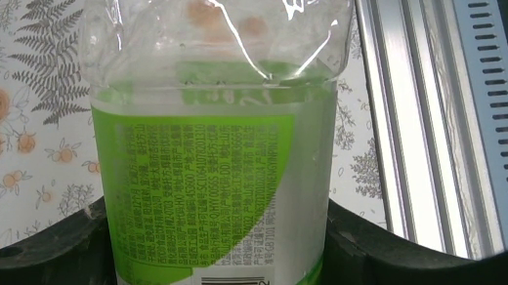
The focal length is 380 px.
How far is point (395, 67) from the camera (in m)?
0.358
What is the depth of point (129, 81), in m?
0.069
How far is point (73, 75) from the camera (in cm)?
38.4
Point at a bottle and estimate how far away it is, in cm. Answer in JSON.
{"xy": [217, 16], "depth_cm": 6.7}
